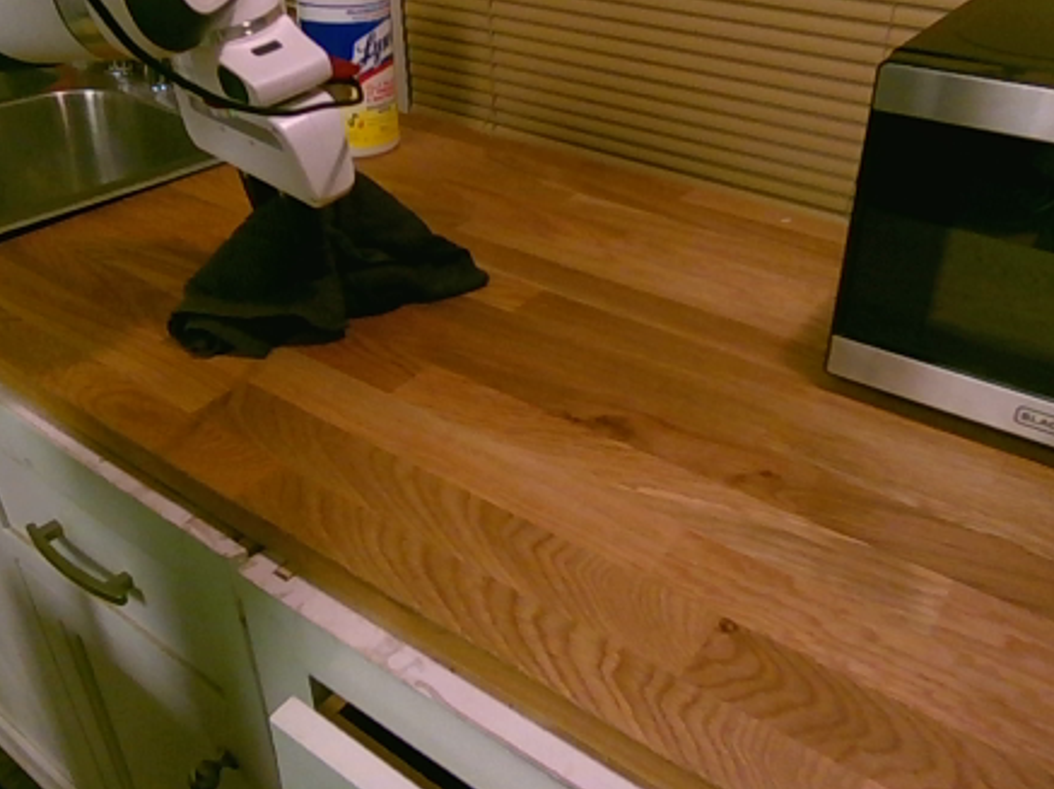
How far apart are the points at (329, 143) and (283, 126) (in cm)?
3.6
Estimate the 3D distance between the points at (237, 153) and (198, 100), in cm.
5.7
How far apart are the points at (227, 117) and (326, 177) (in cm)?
11.3
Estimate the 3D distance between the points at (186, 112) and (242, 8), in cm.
16.0
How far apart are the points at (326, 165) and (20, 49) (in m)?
0.199
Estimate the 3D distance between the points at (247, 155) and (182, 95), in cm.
9.3
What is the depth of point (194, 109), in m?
0.769
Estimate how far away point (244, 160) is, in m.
0.743
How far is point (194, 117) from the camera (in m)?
0.777
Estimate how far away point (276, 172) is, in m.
0.709
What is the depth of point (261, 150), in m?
0.709
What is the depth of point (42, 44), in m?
0.579
